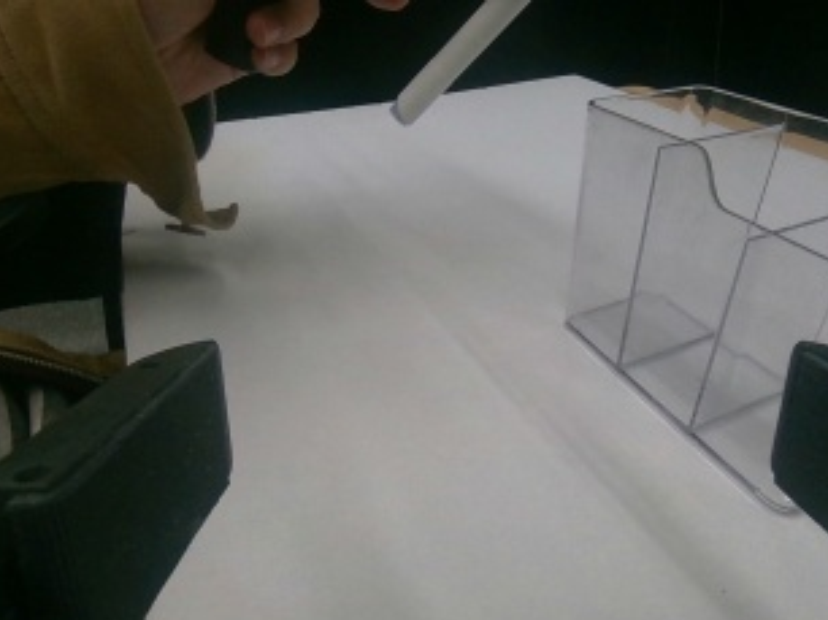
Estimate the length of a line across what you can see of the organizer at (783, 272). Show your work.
Actual span ≈ 12.5 cm
Edge pixels: (723, 468), (819, 120)
Apparent span = √((819 - 723)² + (468 - 120)²) = 361 px
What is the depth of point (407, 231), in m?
0.361
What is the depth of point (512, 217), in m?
0.376
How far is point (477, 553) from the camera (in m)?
0.177
